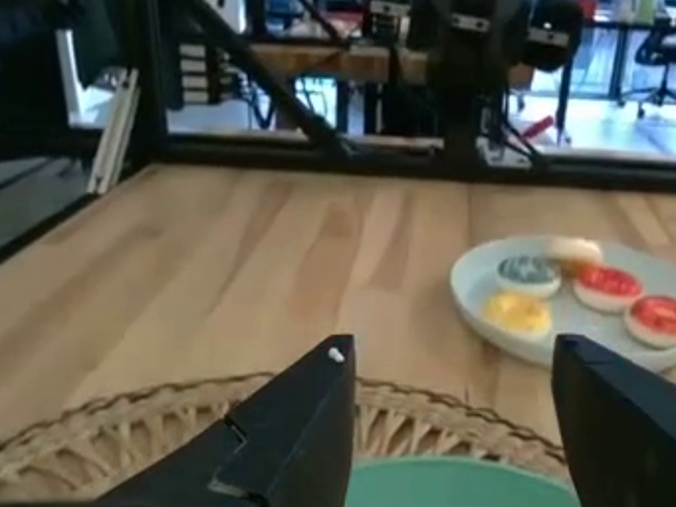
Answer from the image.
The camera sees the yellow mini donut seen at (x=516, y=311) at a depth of 41 centimetres.
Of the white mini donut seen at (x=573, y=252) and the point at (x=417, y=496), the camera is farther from the white mini donut seen at (x=573, y=252).
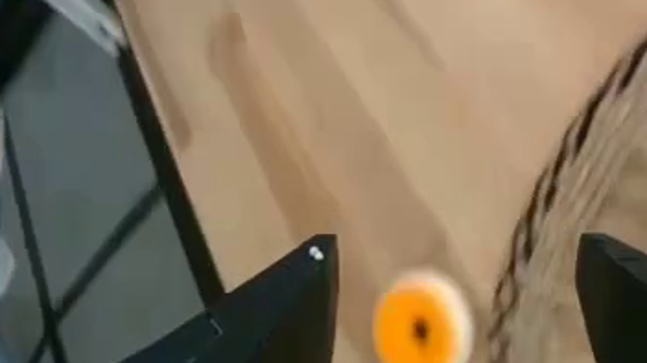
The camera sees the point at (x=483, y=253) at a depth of 25 centimetres.
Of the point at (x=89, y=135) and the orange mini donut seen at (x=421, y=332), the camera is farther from the point at (x=89, y=135).
